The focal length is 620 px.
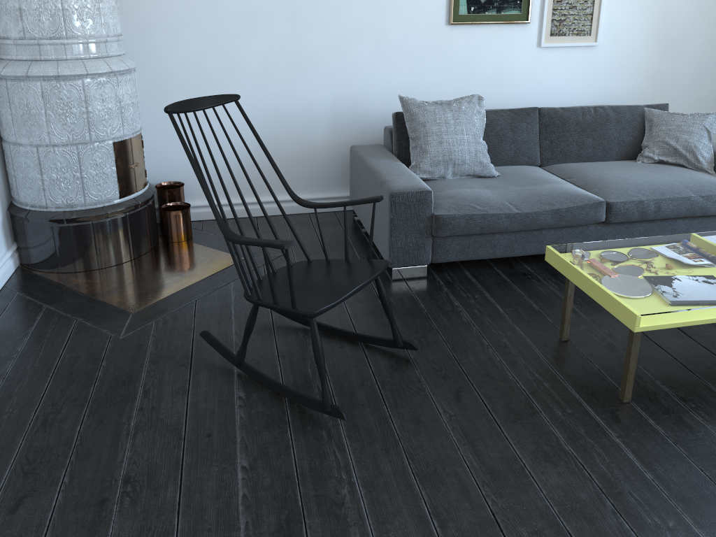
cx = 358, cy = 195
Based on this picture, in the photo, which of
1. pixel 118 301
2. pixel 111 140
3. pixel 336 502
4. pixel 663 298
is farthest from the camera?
pixel 663 298

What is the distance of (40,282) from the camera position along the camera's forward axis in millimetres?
3136

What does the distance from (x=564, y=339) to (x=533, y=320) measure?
0.63 feet

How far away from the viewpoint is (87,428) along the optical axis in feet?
6.80

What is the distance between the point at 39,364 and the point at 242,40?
2145 mm

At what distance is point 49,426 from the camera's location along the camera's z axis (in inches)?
81.8

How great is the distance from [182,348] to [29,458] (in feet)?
2.32

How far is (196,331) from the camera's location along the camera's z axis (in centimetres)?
267

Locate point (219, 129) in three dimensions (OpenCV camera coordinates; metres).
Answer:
(-0.87, -0.42, 3.87)

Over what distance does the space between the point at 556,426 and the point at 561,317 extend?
601 millimetres

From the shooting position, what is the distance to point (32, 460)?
1927 mm

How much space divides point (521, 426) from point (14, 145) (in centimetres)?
270

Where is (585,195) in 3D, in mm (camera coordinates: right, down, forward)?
(1211, 2, 3275)

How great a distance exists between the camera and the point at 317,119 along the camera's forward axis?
398 cm

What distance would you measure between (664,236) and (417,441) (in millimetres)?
11105

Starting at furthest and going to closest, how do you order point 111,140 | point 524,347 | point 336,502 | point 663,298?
point 663,298 > point 111,140 > point 524,347 > point 336,502

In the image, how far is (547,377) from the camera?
235 centimetres

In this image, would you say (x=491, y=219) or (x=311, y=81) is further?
(x=311, y=81)

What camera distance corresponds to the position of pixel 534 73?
419 cm

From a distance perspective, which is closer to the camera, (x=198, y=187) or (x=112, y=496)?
(x=112, y=496)

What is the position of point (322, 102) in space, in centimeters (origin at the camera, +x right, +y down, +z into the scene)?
(-23, -59, 395)

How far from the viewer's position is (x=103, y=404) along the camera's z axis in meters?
2.19
